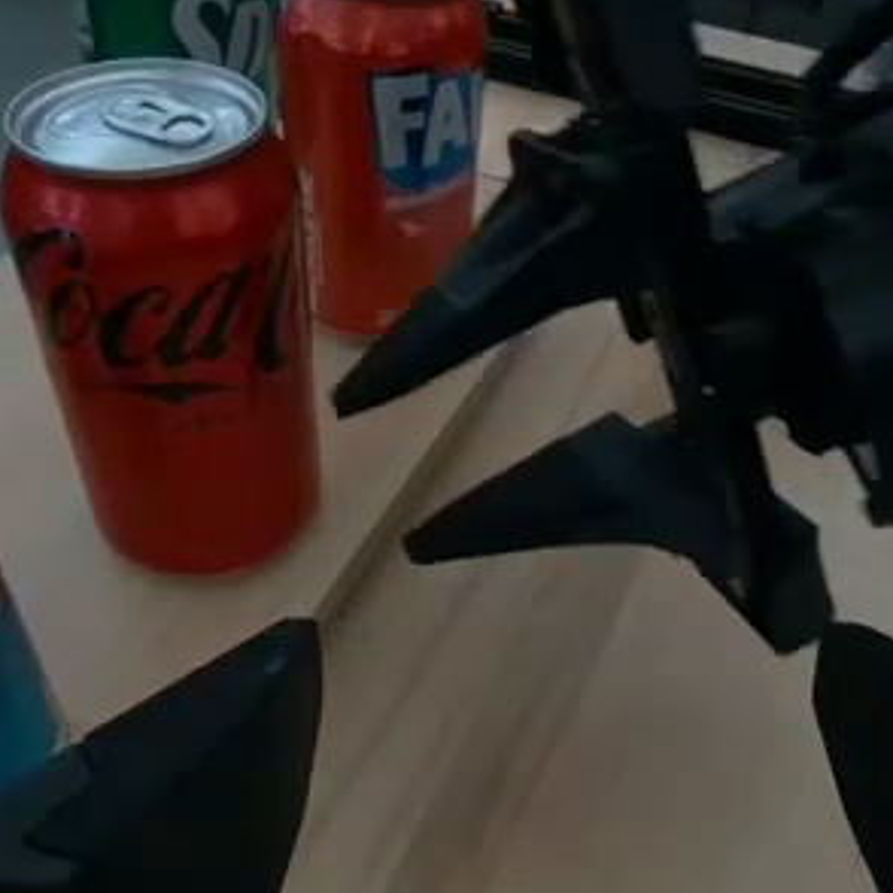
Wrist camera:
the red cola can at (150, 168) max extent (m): 0.129
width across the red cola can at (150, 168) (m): 0.057
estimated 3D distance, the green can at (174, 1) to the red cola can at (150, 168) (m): 0.153
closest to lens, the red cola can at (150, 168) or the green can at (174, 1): red cola can
